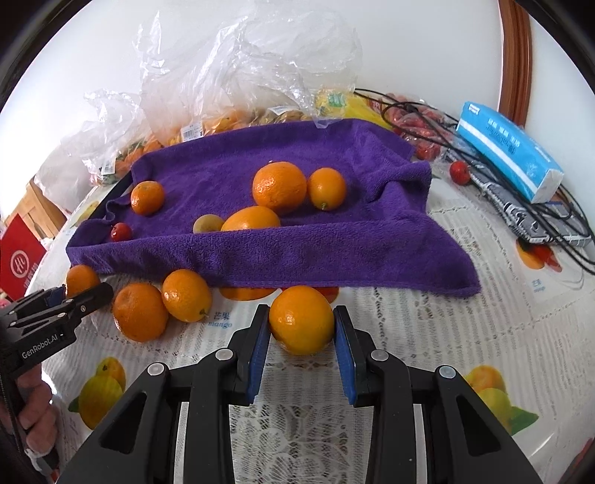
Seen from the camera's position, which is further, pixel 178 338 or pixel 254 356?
pixel 178 338

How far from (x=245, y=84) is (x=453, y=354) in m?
0.379

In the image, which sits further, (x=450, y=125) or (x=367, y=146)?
(x=450, y=125)

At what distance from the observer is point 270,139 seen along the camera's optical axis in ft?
0.877

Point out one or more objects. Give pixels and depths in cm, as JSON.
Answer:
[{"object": "smaller smooth orange", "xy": [301, 320], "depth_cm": 9.7}]

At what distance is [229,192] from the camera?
21.6cm

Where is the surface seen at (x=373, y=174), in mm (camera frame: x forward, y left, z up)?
(163, -55, 60)

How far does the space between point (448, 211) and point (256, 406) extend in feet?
0.690

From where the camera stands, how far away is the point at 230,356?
0.248 ft

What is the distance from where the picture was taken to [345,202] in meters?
0.185

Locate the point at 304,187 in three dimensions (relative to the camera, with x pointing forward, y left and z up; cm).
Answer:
(16.6, -0.2, 4.9)

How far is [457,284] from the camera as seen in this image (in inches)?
4.86

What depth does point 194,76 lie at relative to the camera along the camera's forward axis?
0.737ft

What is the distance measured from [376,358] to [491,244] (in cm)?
15.7

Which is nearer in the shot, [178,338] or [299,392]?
[299,392]

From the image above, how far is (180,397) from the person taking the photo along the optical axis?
61 millimetres

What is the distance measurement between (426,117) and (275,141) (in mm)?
216

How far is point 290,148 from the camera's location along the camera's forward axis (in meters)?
0.267
